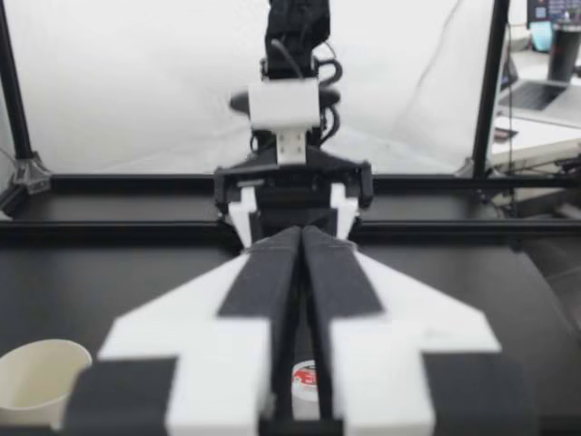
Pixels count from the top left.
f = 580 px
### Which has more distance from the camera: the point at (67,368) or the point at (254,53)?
The point at (254,53).

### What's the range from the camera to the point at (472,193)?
33.7 inches.

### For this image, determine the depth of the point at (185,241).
28.9 inches.

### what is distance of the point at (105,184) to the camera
34.4 inches.

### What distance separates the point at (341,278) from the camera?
3.3 inches.

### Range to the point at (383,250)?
27.8 inches.

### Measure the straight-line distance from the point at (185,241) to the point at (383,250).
9.8 inches.

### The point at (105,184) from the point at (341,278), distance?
33.5 inches.

